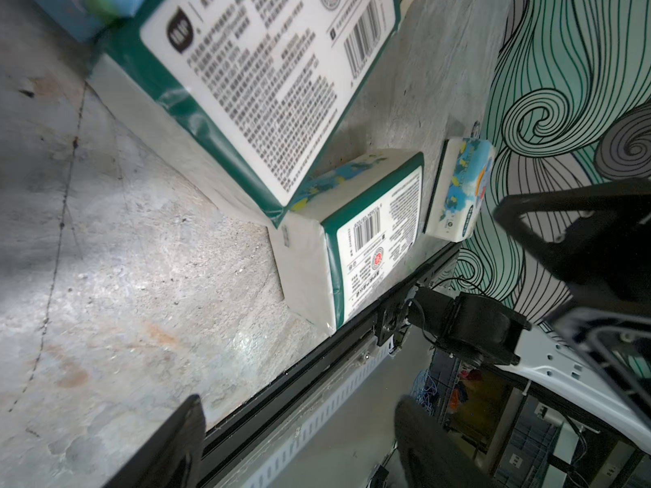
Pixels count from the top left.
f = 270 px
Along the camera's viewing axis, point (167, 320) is 155 millimeters out.
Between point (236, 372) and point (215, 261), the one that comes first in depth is point (215, 261).
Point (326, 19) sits 118 millimeters from the camera.
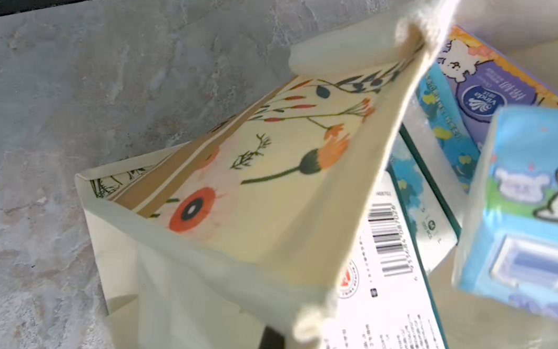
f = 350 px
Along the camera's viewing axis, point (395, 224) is 181 millimeters out.
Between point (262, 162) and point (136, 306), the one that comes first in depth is point (262, 162).
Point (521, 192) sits 128 millimeters from the camera.
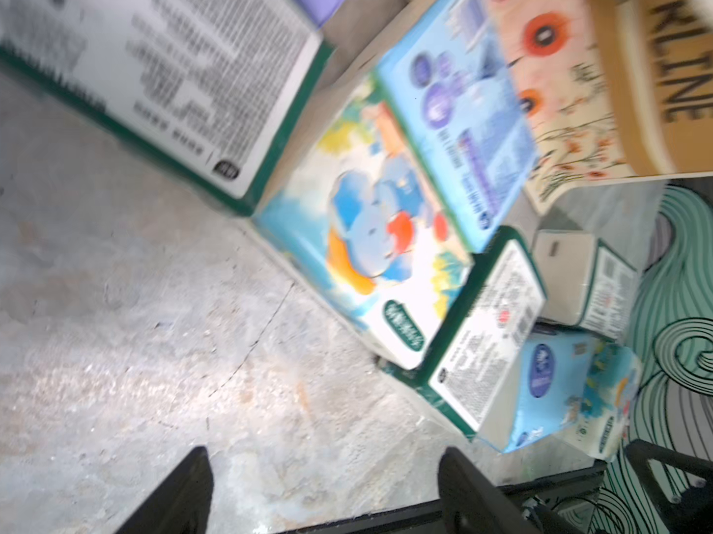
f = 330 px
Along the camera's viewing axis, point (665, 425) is 624 millimeters out.
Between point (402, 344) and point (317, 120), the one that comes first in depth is point (317, 120).
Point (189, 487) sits 73 millimeters from the camera.
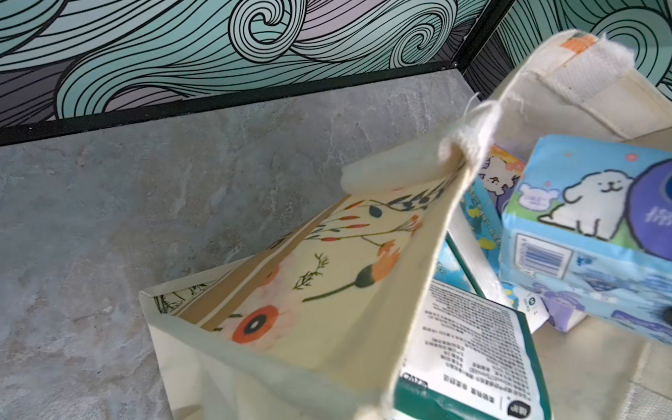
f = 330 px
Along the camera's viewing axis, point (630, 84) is 217 millimeters out.
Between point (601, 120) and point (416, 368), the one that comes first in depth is point (416, 368).
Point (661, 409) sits 208 millimeters from the camera.
